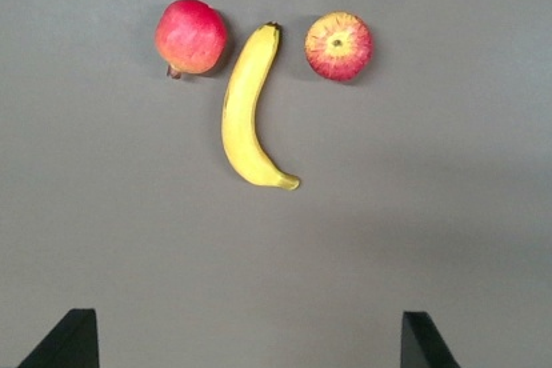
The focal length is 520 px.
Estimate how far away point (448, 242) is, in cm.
61.7
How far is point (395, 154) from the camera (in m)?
0.609
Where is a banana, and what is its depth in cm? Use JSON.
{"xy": [243, 150], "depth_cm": 58.5}
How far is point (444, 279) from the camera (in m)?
0.623
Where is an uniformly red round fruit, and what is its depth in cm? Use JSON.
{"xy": [190, 31], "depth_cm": 53.7}
